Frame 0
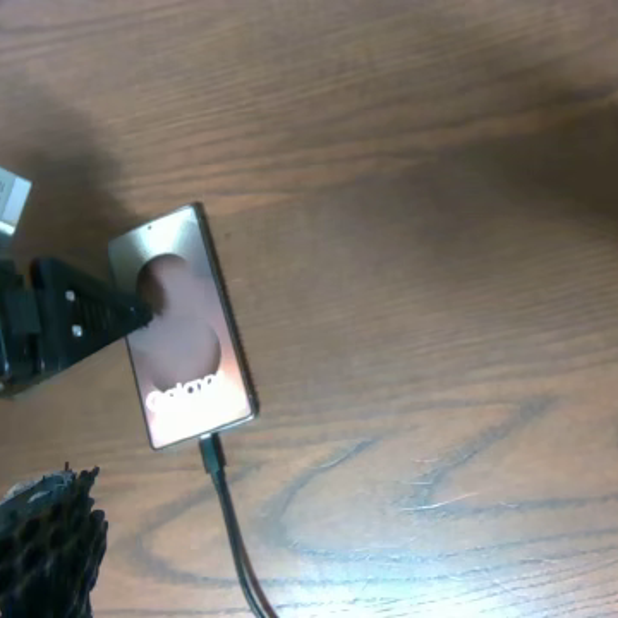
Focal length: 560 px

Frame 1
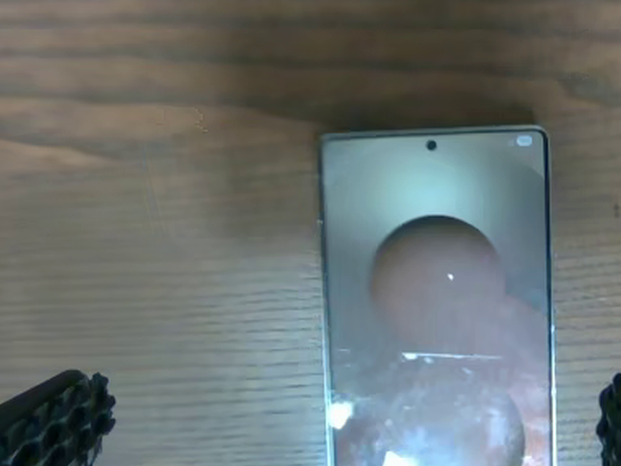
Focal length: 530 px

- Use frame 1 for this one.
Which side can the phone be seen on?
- Right.
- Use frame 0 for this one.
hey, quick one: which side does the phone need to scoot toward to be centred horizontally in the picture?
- Right.
